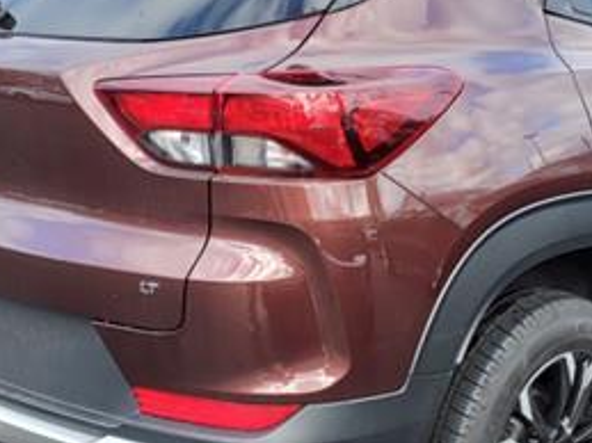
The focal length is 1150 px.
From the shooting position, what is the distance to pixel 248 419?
2.26m

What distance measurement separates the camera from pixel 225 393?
89.2 inches

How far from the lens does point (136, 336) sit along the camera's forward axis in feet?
7.66

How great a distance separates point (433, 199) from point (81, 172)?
2.37 feet

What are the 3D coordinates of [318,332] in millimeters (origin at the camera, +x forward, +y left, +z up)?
(2236, -45, -215)

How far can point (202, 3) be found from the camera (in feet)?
8.06

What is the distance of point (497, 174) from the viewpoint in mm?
2414

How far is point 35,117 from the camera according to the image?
2.48 meters

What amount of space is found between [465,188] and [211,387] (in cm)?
65

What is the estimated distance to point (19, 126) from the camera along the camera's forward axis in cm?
252

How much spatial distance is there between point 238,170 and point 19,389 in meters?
0.75

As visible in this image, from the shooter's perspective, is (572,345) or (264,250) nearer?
(264,250)

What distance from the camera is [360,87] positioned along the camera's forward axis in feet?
7.39

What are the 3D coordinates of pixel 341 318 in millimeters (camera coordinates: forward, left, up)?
(2236, -89, -188)

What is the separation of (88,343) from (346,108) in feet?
2.40

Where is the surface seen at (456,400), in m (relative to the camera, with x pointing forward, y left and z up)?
(2.47, -0.35, -0.39)

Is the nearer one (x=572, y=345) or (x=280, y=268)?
(x=280, y=268)

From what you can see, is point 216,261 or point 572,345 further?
point 572,345

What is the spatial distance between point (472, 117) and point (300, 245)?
483mm

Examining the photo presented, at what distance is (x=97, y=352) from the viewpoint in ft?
7.93

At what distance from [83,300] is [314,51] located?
690 millimetres
